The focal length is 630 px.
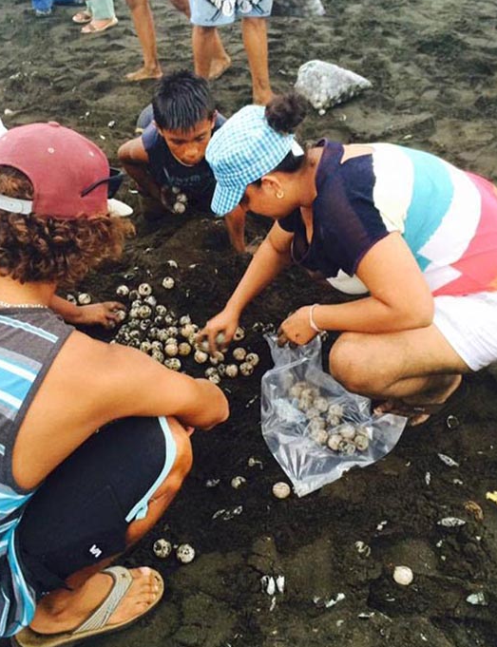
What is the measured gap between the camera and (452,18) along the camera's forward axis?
521 cm

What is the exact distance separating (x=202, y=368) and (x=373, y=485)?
920mm

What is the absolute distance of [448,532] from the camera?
6.86 feet

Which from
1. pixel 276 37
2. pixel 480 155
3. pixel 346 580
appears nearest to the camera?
pixel 346 580

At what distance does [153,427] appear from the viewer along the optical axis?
172cm

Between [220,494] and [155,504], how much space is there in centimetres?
50

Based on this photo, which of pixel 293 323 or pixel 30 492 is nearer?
pixel 30 492

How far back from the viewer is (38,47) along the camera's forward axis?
5.48 meters

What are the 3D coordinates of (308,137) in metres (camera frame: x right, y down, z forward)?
(0.38, -1.19, 3.99)

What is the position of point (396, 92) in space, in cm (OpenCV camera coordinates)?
(103, -161, 435)

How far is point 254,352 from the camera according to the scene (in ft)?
9.15

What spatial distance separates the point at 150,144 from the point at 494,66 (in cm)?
277

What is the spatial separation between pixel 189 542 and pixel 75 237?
3.76 ft

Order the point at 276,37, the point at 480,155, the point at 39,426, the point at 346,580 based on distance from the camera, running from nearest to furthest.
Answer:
the point at 39,426
the point at 346,580
the point at 480,155
the point at 276,37

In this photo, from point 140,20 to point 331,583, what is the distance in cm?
411

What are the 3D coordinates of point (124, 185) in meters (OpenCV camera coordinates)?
(-0.76, -0.84, 3.79)

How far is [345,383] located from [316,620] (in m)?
0.76

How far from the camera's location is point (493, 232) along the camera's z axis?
208 cm

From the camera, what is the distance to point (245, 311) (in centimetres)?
293

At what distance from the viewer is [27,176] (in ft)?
4.90

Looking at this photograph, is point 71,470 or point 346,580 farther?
point 346,580

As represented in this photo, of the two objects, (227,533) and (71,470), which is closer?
(71,470)

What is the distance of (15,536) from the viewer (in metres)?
1.64
